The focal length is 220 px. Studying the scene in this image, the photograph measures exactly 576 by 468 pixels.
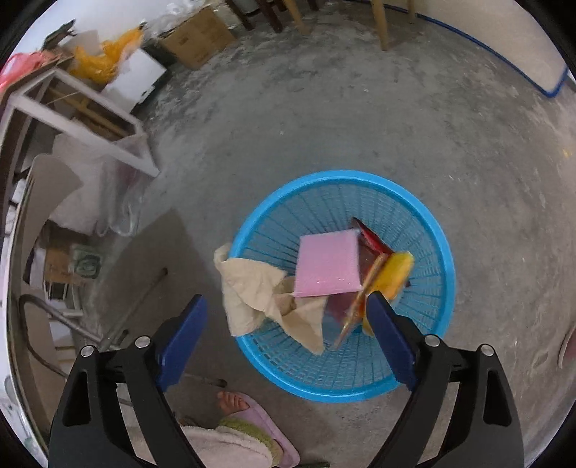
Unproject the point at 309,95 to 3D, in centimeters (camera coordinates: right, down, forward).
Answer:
(6.7, -40.2, 52.7)

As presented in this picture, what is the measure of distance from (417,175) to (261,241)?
0.351m

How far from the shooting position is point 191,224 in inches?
22.77

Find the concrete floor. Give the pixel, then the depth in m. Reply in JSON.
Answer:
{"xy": [360, 119], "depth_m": 0.457}

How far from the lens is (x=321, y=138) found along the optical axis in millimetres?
483

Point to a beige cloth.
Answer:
[252,288]

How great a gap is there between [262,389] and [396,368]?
46.9 cm

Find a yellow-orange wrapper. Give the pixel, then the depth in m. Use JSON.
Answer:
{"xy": [394, 274], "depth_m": 0.221}

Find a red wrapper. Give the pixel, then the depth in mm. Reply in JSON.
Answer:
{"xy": [373, 239], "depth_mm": 273}

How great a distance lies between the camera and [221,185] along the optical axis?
0.564 meters

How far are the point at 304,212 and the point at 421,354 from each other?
0.718 feet

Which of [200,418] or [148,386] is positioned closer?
[148,386]

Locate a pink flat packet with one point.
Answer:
(328, 265)

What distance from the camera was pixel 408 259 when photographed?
0.713 ft

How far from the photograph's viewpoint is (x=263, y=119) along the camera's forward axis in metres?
0.564

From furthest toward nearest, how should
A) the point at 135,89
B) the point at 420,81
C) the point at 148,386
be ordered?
the point at 135,89, the point at 420,81, the point at 148,386

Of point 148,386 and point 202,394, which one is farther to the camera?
point 202,394

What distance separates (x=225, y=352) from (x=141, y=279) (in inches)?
15.83

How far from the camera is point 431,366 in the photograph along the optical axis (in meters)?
0.052

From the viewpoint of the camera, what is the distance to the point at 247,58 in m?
0.690

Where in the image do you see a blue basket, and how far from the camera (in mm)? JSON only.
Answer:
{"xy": [441, 252], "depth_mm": 164}

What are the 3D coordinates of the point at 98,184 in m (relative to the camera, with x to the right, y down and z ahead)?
(-0.811, -0.236, 0.684)

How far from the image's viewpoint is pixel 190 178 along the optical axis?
62.2 cm
